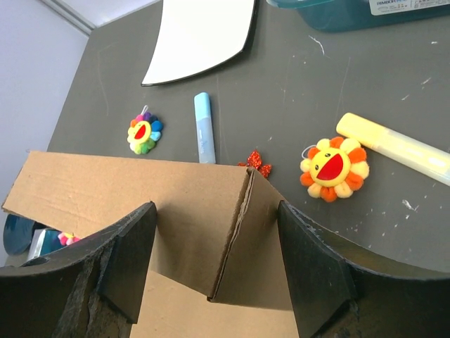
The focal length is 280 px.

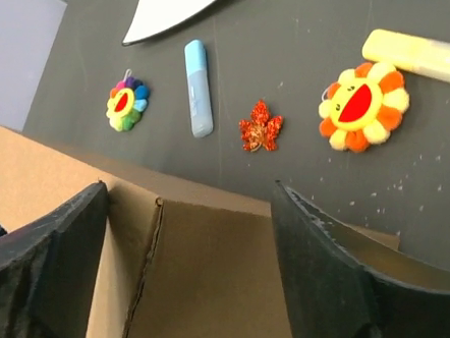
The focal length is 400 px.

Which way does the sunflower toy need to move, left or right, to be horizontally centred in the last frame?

left

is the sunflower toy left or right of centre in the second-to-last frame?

right

